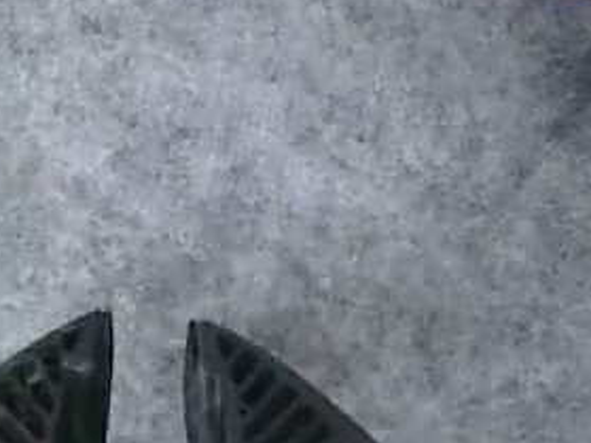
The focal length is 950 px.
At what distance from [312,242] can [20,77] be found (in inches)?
2.09

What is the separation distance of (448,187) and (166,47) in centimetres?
5.1

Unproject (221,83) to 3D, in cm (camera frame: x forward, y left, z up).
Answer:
(15.3, 1.2, 2.2)

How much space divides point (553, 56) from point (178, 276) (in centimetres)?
7.3

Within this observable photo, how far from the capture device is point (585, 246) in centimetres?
16.0

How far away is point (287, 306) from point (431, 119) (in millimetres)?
39

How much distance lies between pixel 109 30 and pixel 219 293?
4.6 centimetres

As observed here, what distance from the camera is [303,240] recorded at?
5.98 inches

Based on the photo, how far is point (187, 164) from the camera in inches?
5.92

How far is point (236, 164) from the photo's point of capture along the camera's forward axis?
0.498ft

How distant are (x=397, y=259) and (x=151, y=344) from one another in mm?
41

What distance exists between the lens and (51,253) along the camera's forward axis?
0.144 m

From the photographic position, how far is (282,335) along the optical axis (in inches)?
5.87

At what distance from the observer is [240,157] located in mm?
152

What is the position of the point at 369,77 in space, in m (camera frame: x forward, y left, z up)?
(0.158, -0.012, 0.024)

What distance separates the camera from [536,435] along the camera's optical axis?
0.154m

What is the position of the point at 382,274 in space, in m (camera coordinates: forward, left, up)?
(0.153, -0.014, -0.008)

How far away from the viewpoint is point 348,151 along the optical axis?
0.509ft
